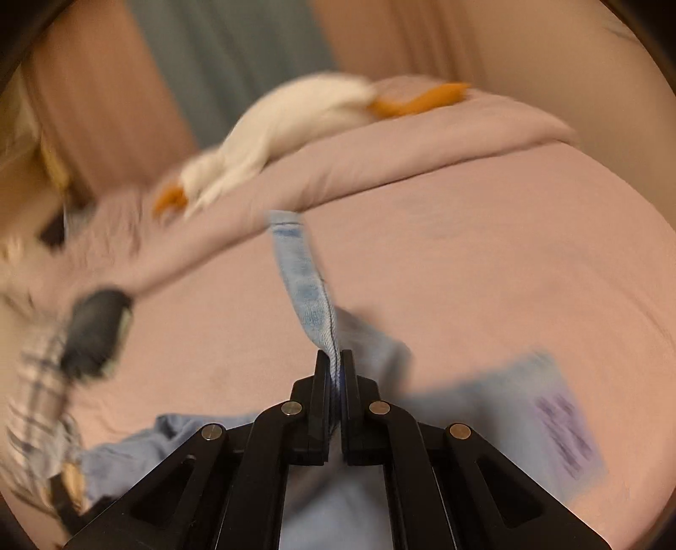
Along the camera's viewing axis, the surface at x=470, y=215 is 28.4 centimeters out.
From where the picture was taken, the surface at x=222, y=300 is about 35.1 centimeters away.
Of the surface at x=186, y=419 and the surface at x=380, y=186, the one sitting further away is the surface at x=380, y=186.
